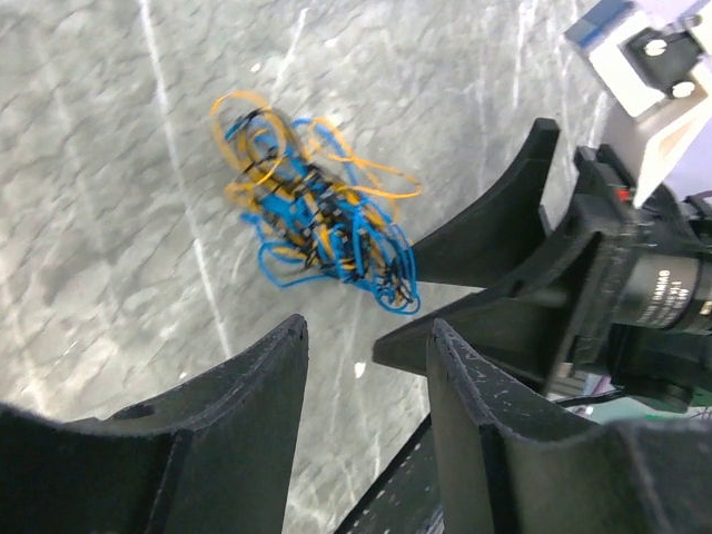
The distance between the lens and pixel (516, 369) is 0.200 metres.
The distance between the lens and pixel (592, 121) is 0.462 metres.
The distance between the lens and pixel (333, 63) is 0.275 metres.
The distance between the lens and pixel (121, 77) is 0.212 metres.
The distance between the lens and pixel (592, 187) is 0.188 metres.
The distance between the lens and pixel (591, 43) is 0.169 metres.
